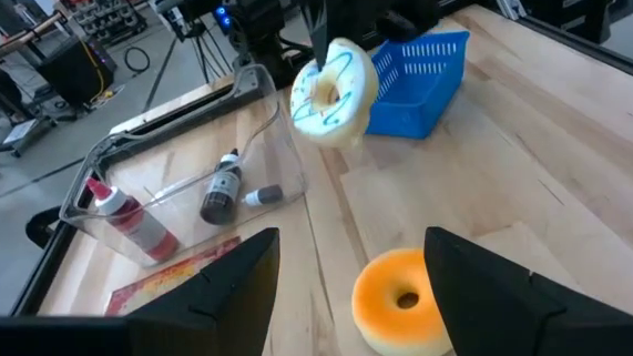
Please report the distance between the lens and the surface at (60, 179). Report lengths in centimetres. Roughly 292.0 cm.
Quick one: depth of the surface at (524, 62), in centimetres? Roughly 43.7 cm.
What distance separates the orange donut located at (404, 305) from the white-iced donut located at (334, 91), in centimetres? Roughly 17.0 cm.
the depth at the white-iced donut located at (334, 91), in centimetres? Roughly 28.4 cm.
